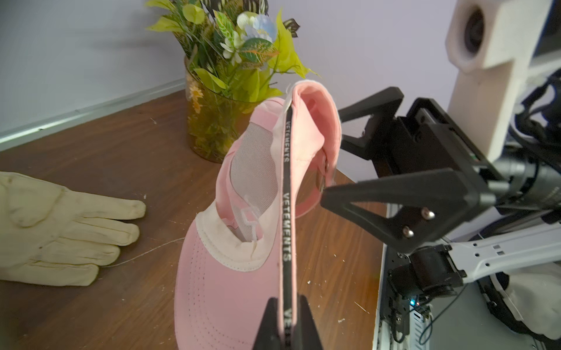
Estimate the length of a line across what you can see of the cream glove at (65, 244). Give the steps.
True span ≈ 13.3 cm
Edge pixels: (60, 285), (72, 191)
Span in the image = √((72 − 60)² + (285 − 191)²) = 95 px
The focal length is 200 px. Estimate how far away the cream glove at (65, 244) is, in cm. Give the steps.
Depth = focal length × true span ÷ span in the image = 200 × 13.3 ÷ 95 = 28.0 cm
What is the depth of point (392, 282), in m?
0.463
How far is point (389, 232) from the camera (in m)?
0.145
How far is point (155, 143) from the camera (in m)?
0.432
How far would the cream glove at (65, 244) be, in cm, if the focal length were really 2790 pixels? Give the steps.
Depth = focal length × true span ÷ span in the image = 2790 × 13.3 ÷ 95 = 390.6 cm
